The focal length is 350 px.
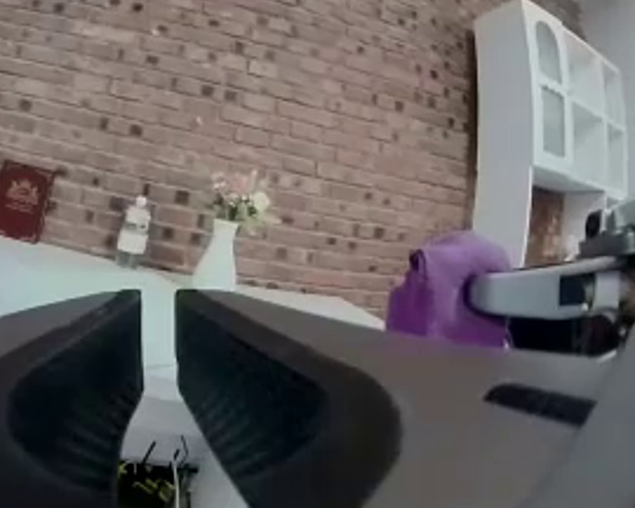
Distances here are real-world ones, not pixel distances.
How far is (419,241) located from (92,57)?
136.2 centimetres

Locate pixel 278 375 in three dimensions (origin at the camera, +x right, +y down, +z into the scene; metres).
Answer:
(-0.007, 0.026, 0.081)

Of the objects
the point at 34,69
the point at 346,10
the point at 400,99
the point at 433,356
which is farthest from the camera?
the point at 400,99

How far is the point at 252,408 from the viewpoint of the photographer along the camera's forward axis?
0.299 feet

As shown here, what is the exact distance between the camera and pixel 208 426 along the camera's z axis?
110 mm

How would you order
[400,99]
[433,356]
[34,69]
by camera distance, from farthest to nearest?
[400,99] > [34,69] > [433,356]

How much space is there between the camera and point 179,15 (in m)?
0.914

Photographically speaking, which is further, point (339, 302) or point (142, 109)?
point (339, 302)

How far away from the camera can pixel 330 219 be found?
4.245 ft

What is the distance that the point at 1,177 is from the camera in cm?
72.2

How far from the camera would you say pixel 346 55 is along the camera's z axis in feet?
4.038

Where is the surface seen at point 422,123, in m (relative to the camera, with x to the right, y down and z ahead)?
(0.436, -0.479, 1.433)

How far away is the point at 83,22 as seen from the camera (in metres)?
0.765

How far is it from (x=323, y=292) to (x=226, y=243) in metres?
0.575

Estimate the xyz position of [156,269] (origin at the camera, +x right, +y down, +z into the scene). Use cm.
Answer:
(-47.2, 6.9, 104.4)

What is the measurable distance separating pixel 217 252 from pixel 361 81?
0.870m

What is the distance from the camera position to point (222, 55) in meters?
1.010

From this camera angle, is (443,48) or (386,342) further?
(443,48)

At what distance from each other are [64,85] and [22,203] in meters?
0.395

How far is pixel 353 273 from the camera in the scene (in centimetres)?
137.7

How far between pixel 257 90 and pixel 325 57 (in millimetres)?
303

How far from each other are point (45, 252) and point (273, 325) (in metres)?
0.976

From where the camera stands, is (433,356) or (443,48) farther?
(443,48)
